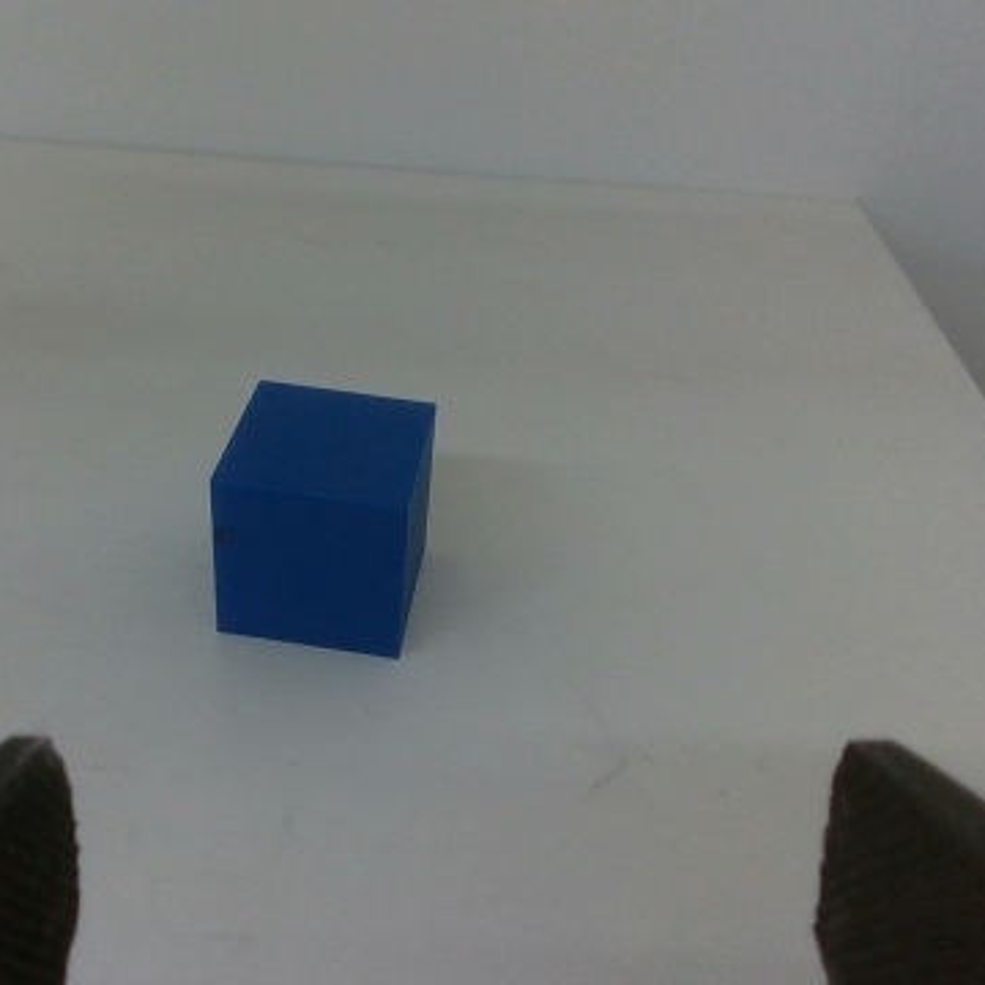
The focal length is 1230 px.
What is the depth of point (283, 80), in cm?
59.8
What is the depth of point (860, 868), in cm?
10.8
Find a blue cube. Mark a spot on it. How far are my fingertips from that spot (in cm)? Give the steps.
Where the fingertips would meet: at (449, 832), depth ≈ 11.9 cm
Blue cube: at (318, 515), depth ≈ 30.0 cm
Ahead = object depth − fingertip depth = 30.0 − 11.9 = 18.1 cm
Right of the fingertips ≈ -2.1 cm
Down from the fingertips ≈ -2.8 cm
Straight-line distance = √(ahead² + right² + down²) = √(18.1² + (-2.1)² + (-2.8)²) = 18.4 cm
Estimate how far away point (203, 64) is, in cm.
59.7
